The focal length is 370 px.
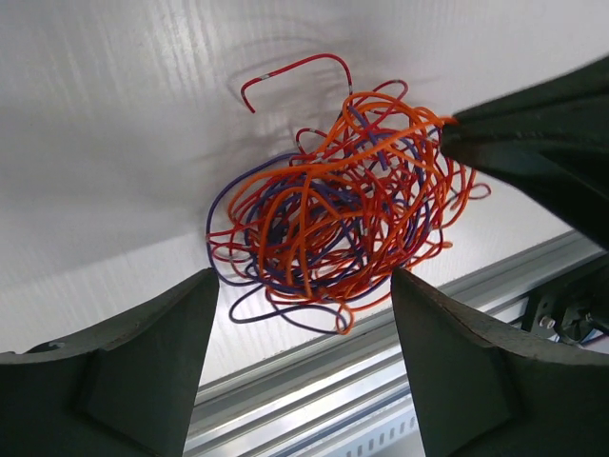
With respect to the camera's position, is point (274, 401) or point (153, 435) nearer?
point (153, 435)

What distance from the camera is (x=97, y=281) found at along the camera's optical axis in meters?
0.164

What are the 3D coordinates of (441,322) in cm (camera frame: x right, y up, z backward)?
(3.8, -2.1, -9.3)

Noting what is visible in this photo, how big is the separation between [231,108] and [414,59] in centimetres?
9.3

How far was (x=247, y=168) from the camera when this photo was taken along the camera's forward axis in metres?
0.166

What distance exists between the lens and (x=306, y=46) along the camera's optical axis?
152 mm

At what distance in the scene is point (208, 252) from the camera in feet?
0.581

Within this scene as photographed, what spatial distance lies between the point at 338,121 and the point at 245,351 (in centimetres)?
13.9

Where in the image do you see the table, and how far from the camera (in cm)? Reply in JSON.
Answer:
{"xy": [114, 143], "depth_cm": 14.2}

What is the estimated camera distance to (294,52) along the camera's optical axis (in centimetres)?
15.2

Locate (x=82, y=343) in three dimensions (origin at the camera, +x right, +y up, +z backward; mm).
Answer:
(-43, -22, -77)

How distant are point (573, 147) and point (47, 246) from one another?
183 mm

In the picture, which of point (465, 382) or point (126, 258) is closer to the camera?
point (465, 382)

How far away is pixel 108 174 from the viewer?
0.146 m

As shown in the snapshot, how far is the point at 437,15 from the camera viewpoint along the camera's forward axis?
0.551ft

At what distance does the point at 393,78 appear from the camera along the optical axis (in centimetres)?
17.3

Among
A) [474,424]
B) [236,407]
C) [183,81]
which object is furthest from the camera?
[236,407]

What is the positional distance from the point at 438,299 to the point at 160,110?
0.121 m
